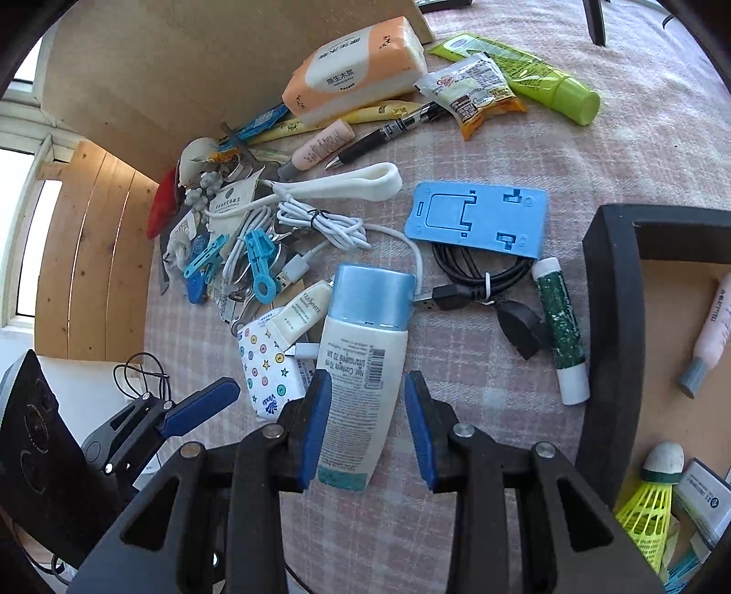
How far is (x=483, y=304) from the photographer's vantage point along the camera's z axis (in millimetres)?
139

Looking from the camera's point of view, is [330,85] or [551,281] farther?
[330,85]

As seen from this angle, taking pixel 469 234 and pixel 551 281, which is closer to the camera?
pixel 551 281

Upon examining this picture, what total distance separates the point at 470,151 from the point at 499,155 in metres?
0.019

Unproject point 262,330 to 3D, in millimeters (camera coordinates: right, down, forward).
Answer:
(-70, 17, 182)

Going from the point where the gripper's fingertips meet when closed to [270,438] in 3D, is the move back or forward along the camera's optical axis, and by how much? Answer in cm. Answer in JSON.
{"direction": "back", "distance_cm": 5.8}

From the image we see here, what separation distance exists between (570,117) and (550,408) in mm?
169

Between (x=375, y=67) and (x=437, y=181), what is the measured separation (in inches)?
3.85

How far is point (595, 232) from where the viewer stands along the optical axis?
0.085 meters

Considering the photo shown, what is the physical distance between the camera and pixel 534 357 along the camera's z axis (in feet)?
0.401

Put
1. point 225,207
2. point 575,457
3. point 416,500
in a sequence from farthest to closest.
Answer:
point 225,207 → point 416,500 → point 575,457

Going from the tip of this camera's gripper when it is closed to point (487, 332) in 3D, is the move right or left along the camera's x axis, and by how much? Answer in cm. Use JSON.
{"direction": "right", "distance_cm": 6.2}

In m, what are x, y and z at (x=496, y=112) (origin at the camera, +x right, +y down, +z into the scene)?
(0.082, -0.121, 0.133)

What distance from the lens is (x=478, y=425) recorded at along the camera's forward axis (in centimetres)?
13.2

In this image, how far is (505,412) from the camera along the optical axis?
0.126m

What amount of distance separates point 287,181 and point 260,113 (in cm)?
15.4

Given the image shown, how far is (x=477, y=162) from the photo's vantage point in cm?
14.6

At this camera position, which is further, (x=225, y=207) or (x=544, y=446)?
(x=225, y=207)

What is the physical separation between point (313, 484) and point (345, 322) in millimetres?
141

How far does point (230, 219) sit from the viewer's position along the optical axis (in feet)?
0.742

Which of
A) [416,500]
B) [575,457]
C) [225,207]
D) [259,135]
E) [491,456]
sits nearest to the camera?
[491,456]

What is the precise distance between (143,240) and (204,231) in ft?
1.029

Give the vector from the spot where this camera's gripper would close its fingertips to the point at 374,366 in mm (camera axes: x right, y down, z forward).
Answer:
(3, -7, 2)

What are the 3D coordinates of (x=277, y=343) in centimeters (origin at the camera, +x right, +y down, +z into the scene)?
(-5.6, 2.5, 17.2)

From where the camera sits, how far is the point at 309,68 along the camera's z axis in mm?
159

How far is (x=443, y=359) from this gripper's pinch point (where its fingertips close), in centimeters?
4.5

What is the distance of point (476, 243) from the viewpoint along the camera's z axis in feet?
0.425
